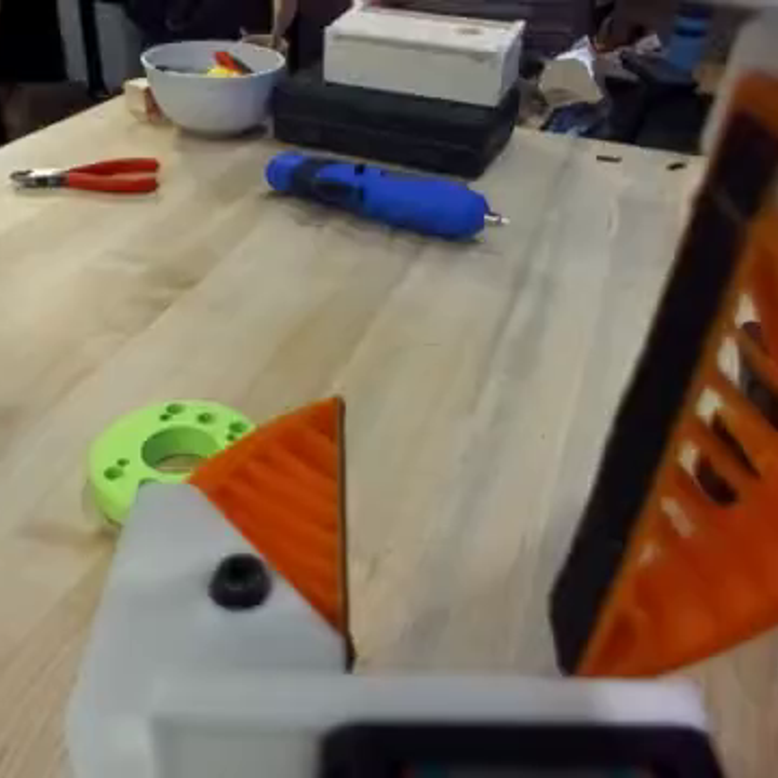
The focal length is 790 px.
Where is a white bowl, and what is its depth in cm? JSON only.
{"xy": [212, 87], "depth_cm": 79.0}
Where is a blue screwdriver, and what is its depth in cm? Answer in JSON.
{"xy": [379, 195], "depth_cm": 66.7}
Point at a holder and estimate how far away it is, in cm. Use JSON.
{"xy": [124, 457], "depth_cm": 39.4}
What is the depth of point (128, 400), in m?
0.466
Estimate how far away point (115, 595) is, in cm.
10.7
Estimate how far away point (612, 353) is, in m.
0.535
